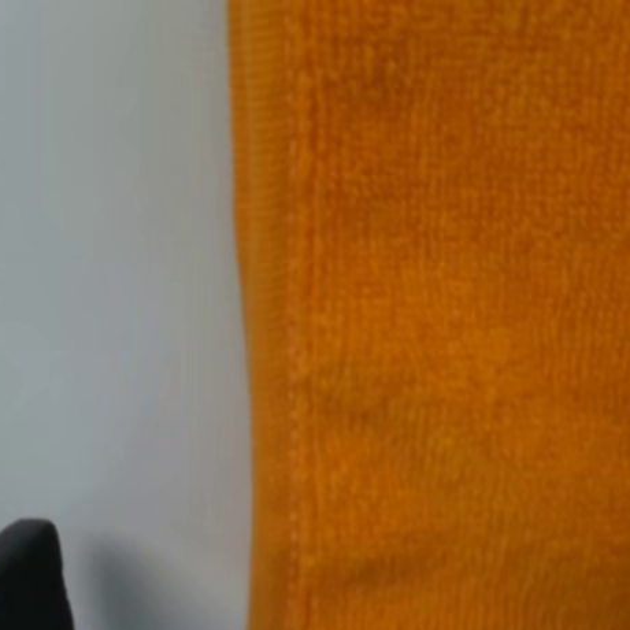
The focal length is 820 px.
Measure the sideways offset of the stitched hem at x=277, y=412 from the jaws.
Left 0.015 m
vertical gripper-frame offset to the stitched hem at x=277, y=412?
Up 0.021 m
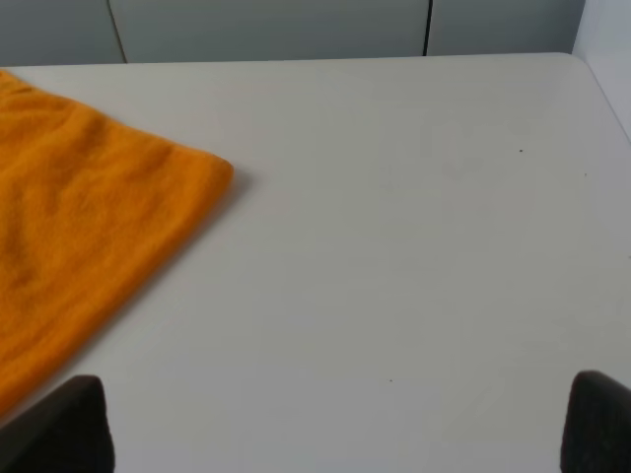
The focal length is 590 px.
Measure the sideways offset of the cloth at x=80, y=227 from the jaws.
Left 0.177 m
